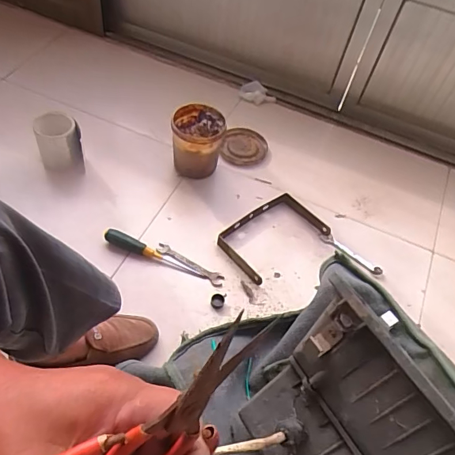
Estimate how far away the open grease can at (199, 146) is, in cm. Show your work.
Edge pixels: (198, 103), (198, 179)
True span across the line of sight ~ 18.4 cm
Span in the image = 179 - 103 = 76 px
Focal length ~ 440 px
Distance from the camera = focal length * true span / span in the image = 440 * 18.4 / 76 = 106.5 cm
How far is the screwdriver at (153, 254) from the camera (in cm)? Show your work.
Edge pixels: (105, 230), (199, 277)
True span across the line of sight ~ 22.5 cm
Span in the image = sqrt((199 - 105)**2 + (277 - 230)**2) = 105 px
Distance from the camera = focal length * true span / span in the image = 440 * 22.5 / 105 = 94.3 cm
